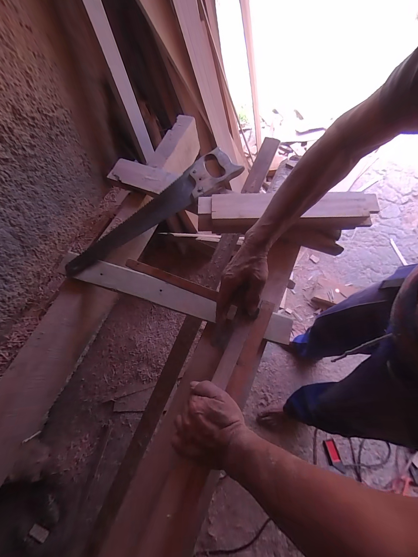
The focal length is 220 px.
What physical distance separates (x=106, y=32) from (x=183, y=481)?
1.03 metres

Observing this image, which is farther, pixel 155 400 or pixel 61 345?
pixel 155 400

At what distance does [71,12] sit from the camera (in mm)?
549

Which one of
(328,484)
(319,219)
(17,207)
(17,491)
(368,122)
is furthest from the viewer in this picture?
(17,491)

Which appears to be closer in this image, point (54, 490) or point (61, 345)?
point (61, 345)

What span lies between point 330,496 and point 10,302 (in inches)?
33.86

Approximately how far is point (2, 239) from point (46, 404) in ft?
1.46

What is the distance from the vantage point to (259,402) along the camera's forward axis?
3.456ft

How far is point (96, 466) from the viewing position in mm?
959

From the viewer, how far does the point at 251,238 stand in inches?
16.11

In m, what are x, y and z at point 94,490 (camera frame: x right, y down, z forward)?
(-0.468, 0.867, 0.919)

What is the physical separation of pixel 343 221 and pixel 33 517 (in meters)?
1.48

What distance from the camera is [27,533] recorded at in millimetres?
853

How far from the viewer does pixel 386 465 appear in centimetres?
92.5

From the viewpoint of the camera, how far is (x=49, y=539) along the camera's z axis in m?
0.86

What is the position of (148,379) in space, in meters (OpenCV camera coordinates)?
(-0.292, 0.483, 1.078)

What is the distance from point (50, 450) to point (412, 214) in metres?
2.27

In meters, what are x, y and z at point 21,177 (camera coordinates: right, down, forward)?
(-0.498, -0.269, 0.598)

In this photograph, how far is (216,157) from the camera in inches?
24.64

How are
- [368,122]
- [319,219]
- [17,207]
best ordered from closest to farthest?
[368,122]
[319,219]
[17,207]

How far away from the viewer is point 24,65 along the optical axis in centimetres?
53.0

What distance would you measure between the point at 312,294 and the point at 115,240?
3.466 ft

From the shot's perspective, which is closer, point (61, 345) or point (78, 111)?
point (61, 345)
